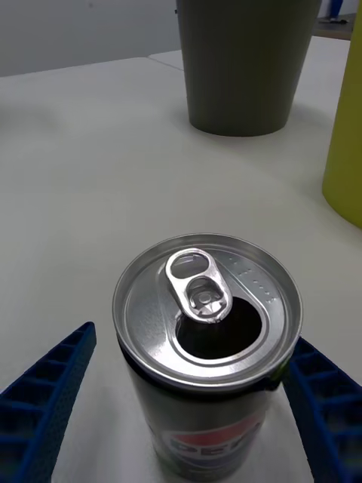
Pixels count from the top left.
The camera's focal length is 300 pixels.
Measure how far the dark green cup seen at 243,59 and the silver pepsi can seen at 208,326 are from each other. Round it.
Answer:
15 in.
